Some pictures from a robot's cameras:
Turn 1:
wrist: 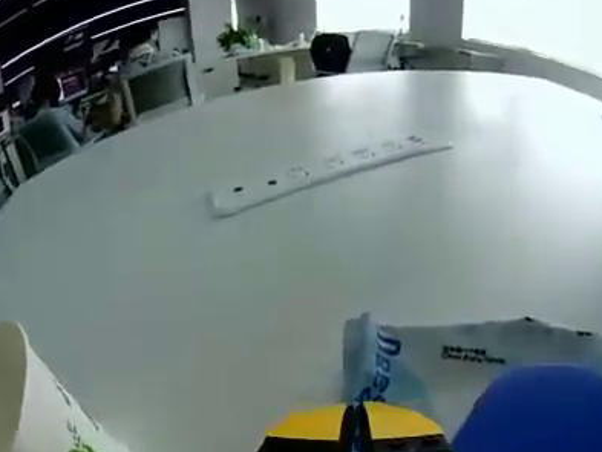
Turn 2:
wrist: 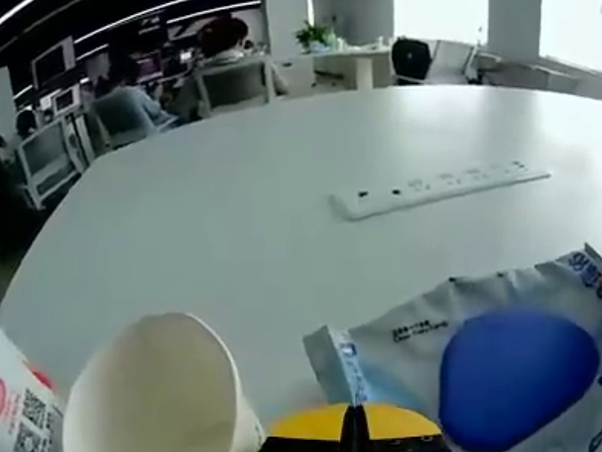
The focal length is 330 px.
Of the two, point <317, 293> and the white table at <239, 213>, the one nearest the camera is point <317, 293>.
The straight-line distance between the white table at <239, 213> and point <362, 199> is 12.3 cm.
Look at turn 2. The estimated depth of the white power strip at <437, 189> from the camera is 31.6 cm.
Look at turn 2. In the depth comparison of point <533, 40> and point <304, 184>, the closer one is point <304, 184>.
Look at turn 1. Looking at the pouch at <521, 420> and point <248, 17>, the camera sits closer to the pouch at <521, 420>.
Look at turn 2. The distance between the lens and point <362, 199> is 31.4 cm.
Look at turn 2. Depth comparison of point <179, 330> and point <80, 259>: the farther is point <80, 259>.
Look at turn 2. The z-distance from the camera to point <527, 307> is 14.9 cm.
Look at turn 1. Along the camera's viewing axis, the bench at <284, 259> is 22.2 cm out.
